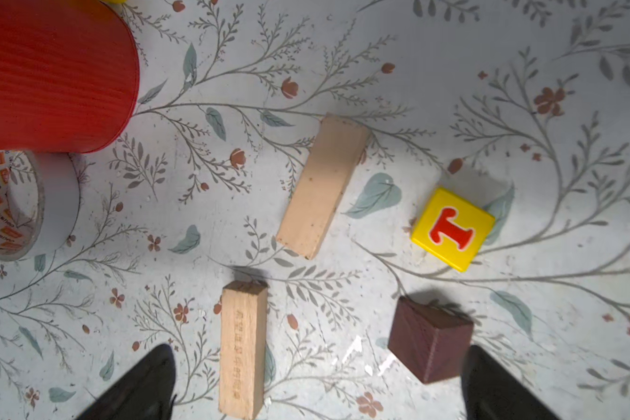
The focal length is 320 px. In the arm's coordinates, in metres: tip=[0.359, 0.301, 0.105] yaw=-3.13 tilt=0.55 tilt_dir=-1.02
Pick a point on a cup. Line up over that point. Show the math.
Cup: at (25, 48)
Going straight down, the gripper lands at: (364, 275)
Gap right in the image ~ -0.159 m
Gap up in the image ~ 0.115 m
Image right, in the arm's axes = (cos(yaw), sin(yaw)) = (cos(-3.13), sin(-3.13)) = (-1.000, -0.012)
Image up, in the arm's axes = (-sin(yaw), cos(yaw)) = (0.012, -1.000)
Move = gap right * image right + gap up * image up = -0.159 * (-1.000, -0.012) + 0.115 * (0.012, -1.000) = (0.160, -0.113) m
New position = tip + move = (0.359, 0.301) + (0.160, -0.113) = (0.519, 0.188) m
Length of the move = sqrt(0.160**2 + (-0.113)**2) = 0.196 m
Lined up to begin with (within 0.02 m)? 0.196 >= 0.02, so no
